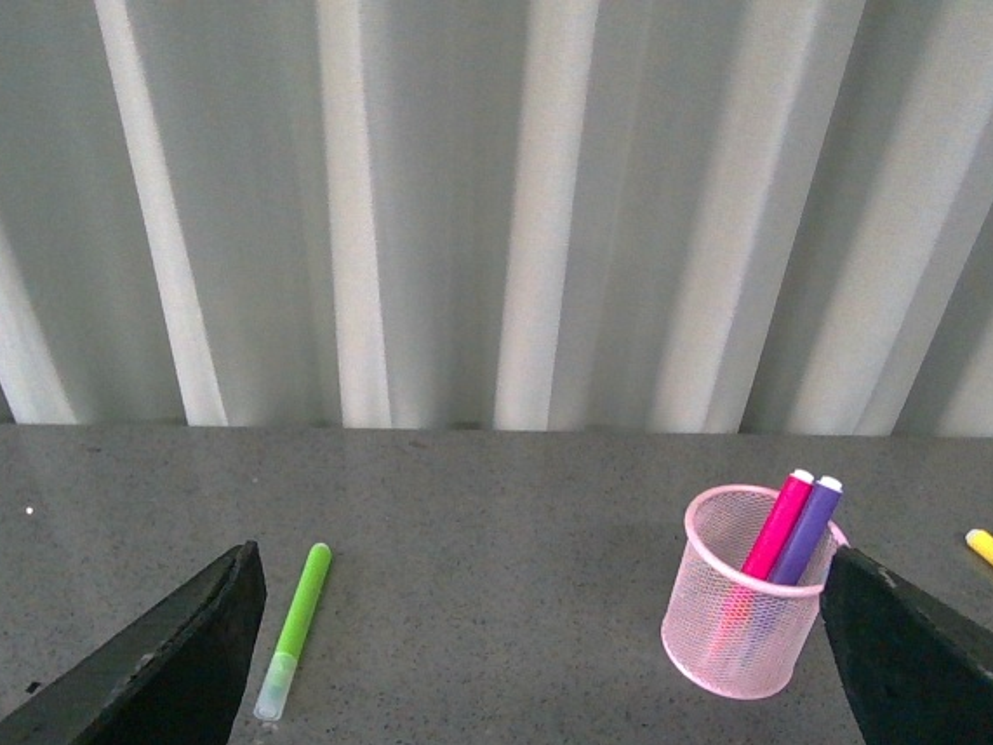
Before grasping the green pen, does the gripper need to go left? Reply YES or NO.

YES

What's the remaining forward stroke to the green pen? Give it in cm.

20.5

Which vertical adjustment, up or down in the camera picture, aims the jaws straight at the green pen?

down

